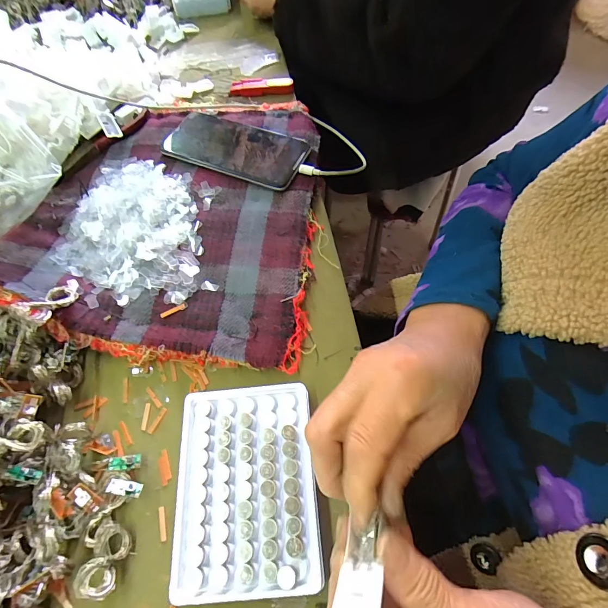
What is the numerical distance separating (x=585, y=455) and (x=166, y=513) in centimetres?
27.5

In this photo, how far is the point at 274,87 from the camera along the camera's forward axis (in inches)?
18.99

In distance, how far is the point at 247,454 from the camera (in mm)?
254

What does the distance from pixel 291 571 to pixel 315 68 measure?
1.988ft

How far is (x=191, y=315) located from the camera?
31.5 centimetres

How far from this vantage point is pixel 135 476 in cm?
26.8

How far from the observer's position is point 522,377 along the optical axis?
23.5cm

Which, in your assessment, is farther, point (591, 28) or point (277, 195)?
point (591, 28)

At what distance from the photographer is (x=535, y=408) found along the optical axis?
23.1 cm

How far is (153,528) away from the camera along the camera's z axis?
25.5cm

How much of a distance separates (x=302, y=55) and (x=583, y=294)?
0.518m

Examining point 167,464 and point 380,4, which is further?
point 380,4

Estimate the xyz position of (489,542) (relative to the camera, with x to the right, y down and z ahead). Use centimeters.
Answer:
(15.6, 20.1, 30.2)

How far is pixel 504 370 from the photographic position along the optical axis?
0.821ft

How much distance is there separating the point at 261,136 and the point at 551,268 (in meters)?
0.322

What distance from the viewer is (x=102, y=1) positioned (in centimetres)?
58.2

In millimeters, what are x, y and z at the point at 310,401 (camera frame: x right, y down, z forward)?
(5, 78, 288)

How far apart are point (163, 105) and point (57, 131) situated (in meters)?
0.141

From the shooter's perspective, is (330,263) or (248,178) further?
(248,178)

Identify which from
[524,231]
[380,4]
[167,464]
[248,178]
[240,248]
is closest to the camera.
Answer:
[524,231]

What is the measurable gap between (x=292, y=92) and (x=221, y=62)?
0.461 feet

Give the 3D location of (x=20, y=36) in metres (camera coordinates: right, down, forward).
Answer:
(-0.391, -0.369, 0.494)

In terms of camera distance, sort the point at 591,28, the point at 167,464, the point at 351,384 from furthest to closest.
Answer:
the point at 591,28 > the point at 167,464 > the point at 351,384
